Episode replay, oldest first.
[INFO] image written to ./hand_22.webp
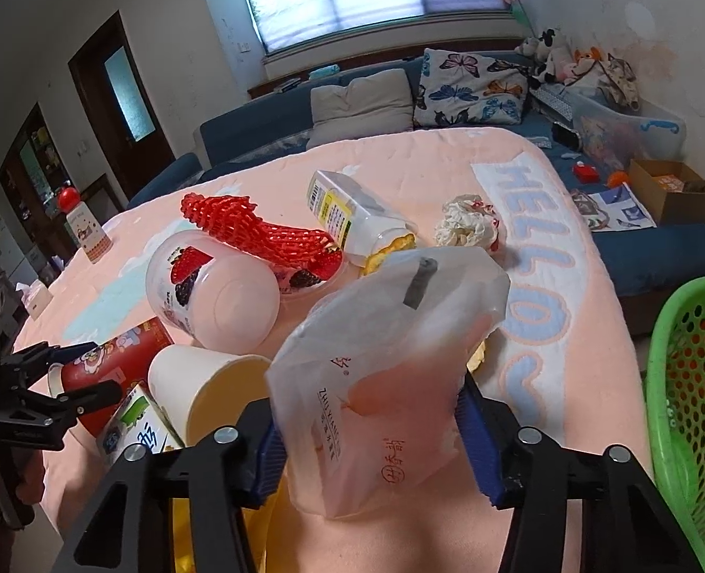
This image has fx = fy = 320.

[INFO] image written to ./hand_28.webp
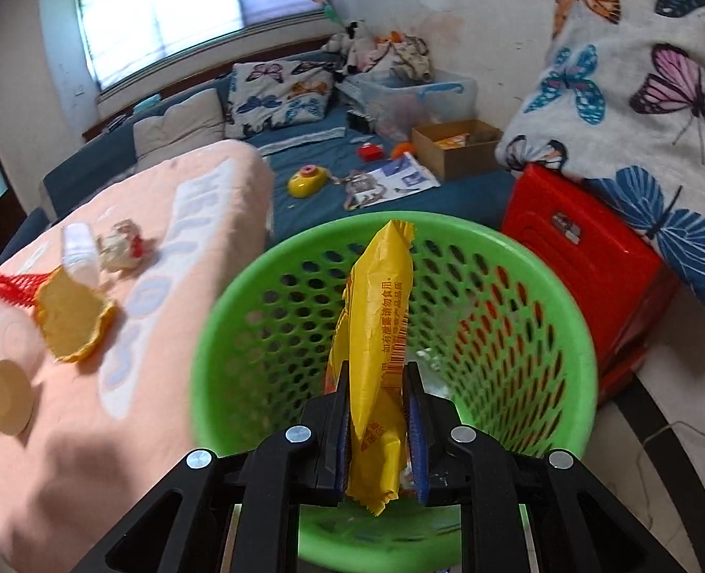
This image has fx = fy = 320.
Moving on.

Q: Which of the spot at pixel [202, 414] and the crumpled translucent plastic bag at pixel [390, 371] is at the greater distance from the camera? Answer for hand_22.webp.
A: the spot at pixel [202, 414]
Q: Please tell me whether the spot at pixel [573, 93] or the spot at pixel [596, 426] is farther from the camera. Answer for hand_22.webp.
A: the spot at pixel [573, 93]
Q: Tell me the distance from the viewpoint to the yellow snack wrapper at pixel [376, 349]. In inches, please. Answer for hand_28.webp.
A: 3.6 inches
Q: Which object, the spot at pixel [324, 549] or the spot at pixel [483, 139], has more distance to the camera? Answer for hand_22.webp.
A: the spot at pixel [483, 139]
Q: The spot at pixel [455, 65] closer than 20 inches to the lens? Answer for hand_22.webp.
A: nope
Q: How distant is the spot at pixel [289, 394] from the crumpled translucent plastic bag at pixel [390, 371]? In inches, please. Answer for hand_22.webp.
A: 1.2 inches
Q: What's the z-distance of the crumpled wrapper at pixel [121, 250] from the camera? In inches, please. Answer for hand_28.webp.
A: 10.7 inches
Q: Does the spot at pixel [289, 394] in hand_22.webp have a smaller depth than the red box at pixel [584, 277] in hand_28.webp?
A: yep
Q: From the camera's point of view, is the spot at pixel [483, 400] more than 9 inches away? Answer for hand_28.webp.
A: yep
